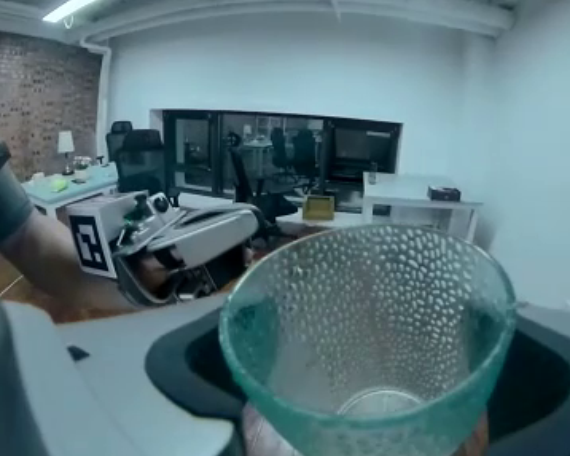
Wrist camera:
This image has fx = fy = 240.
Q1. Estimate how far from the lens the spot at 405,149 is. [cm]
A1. about 224 cm

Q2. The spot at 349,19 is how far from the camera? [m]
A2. about 1.89 m

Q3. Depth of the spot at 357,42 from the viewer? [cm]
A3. about 196 cm

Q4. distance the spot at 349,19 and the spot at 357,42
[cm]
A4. about 27 cm

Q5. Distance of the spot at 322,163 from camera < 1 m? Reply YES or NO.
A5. NO

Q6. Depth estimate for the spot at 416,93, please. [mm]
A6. about 1957 mm

